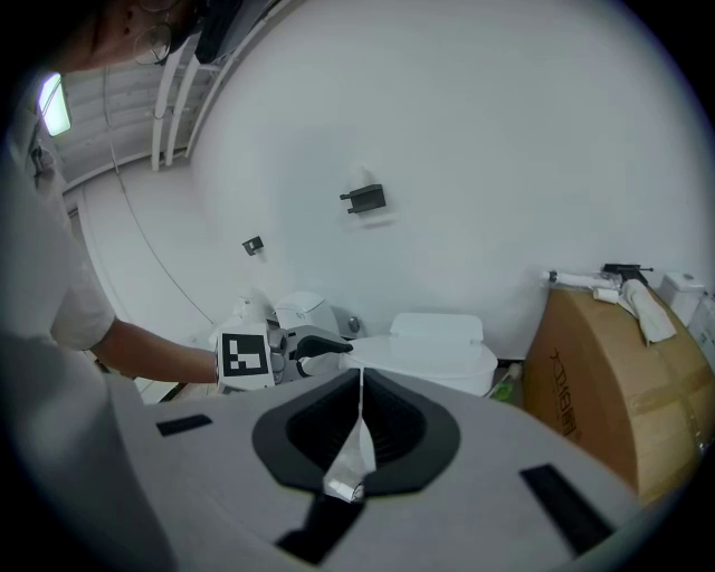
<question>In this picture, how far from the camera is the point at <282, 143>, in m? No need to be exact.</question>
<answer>The depth is 0.75 metres.</answer>
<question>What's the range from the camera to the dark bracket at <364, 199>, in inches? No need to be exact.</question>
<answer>About 27 inches from the camera.</answer>
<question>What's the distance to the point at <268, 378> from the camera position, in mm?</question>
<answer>Roughly 166 millimetres.</answer>
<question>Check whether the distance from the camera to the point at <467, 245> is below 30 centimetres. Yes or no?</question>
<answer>no</answer>
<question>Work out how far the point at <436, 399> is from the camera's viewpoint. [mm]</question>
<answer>Roughly 69 millimetres from the viewpoint.</answer>
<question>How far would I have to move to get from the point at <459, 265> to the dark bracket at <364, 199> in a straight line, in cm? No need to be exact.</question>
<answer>51 centimetres or so.</answer>
